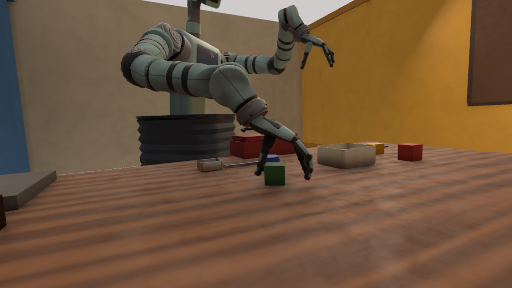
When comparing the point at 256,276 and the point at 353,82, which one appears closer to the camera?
the point at 256,276

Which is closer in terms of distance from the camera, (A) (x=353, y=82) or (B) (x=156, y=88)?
(B) (x=156, y=88)

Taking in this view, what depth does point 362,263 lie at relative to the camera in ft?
0.742

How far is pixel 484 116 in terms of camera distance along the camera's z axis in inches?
132.92

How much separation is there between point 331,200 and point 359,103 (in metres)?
5.281

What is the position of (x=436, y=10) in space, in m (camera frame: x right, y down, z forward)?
(2.719, -2.011, 3.789)

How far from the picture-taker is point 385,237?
27.2 cm

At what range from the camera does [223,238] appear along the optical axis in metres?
0.283

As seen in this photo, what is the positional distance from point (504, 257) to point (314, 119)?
21.125 ft

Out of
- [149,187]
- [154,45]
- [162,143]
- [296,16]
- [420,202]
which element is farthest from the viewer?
[162,143]

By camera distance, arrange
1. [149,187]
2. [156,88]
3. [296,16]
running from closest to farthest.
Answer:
[149,187] → [156,88] → [296,16]

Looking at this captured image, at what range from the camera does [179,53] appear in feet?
3.021

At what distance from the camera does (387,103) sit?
4627 mm

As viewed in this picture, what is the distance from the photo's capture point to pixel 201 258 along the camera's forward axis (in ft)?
0.800

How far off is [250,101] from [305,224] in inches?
9.62

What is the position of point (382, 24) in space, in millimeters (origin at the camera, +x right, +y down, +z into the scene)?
(2309, -2182, 4592)

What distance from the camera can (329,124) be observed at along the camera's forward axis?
601.9cm

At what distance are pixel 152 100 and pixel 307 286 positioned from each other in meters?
5.559

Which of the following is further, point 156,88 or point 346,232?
point 156,88

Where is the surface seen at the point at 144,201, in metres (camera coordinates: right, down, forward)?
(-0.188, 0.097, 0.423)

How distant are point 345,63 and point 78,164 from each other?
5.725 m

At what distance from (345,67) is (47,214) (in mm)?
5815

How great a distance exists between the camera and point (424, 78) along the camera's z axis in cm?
401.8
